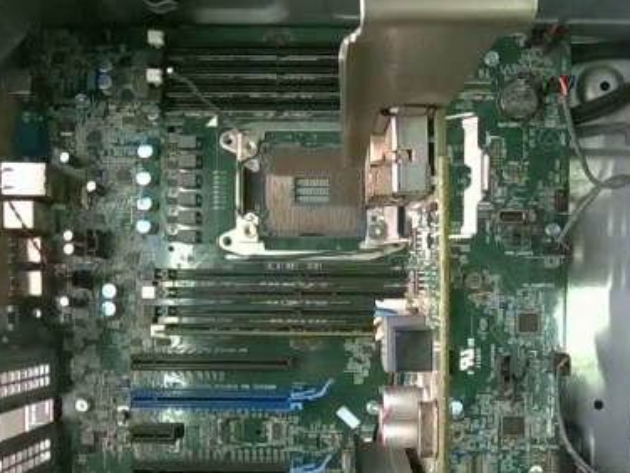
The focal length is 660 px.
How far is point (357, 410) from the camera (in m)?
0.37
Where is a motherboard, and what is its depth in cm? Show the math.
Location: (232, 267)
Edge pixels: (58, 319), (562, 313)
Size in pixels = √((562 - 58)² + (319 - 313)²) = 504 px
Real size ≈ 28.5 cm
Distance from the camera = focal length · real size / size in pixels = 660 · 28.5 / 504 = 37.3 cm
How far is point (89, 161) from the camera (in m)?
0.37
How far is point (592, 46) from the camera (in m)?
0.38
